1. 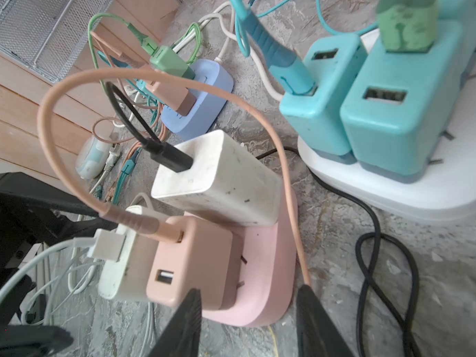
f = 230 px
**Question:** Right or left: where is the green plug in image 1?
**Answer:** right

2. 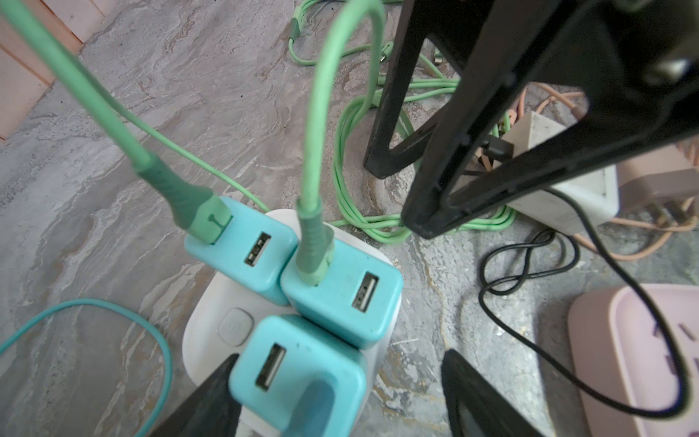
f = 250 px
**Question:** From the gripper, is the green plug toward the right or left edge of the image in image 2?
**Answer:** left

